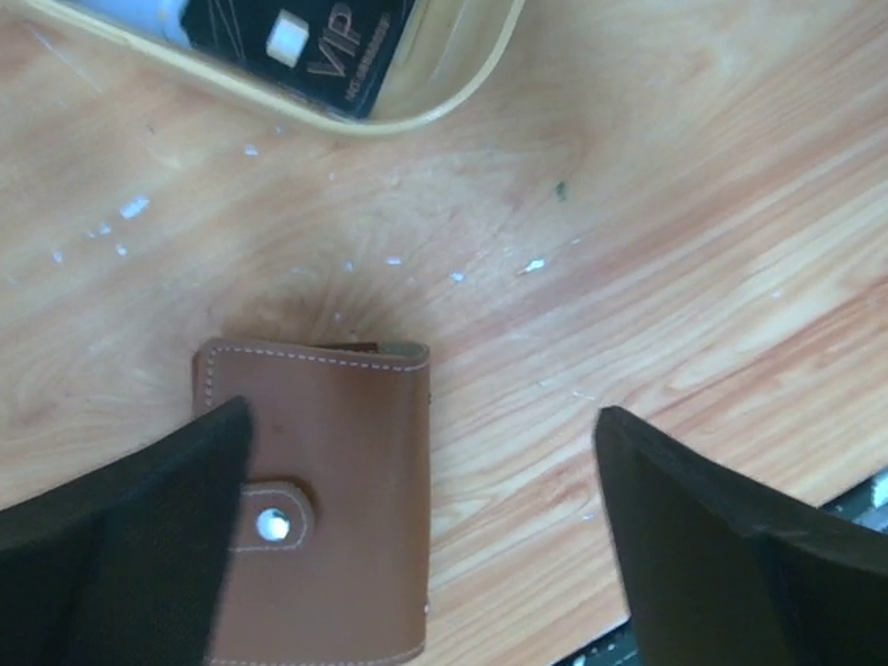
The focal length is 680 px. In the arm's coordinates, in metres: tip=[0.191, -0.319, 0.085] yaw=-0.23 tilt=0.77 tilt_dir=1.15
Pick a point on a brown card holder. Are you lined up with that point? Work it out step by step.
Brown card holder: at (321, 613)
Where the gripper would land if lowered straight down: (398, 377)
Gap right in the picture ~ -0.023 m
Gap up in the picture ~ -0.074 m
Picture right, in the arm's axes = (cos(yaw), sin(yaw)) = (cos(-0.23), sin(-0.23)) = (0.974, -0.228)
Picture up, in the arm's axes = (-sin(yaw), cos(yaw)) = (0.228, 0.974)
Move = gap right * picture right + gap up * picture up = -0.023 * (0.974, -0.228) + (-0.074) * (0.228, 0.974) = (-0.039, -0.067) m
Goal = tip + move = (0.191, -0.319) + (-0.039, -0.067) = (0.152, -0.386) m
Distance to move = sqrt((-0.039)**2 + (-0.067)**2) = 0.078 m
Lined up (within 0.02 m)? 0.078 >= 0.02, so no
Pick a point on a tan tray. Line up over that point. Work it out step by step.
Tan tray: at (463, 19)
Where the gripper would land if lowered straight down: (398, 377)
Gap right in the picture ~ 0.021 m
Gap up in the picture ~ 0.107 m
Picture right, in the arm's axes = (cos(yaw), sin(yaw)) = (cos(-0.23), sin(-0.23)) = (0.974, -0.228)
Picture up, in the arm's axes = (-sin(yaw), cos(yaw)) = (0.228, 0.974)
Move = gap right * picture right + gap up * picture up = 0.021 * (0.974, -0.228) + 0.107 * (0.228, 0.974) = (0.045, 0.099) m
Goal = tip + move = (0.191, -0.319) + (0.045, 0.099) = (0.236, -0.220) m
Distance to move = sqrt(0.045**2 + 0.099**2) = 0.109 m
Lined up to begin with (within 0.02 m)? 0.109 >= 0.02, so no
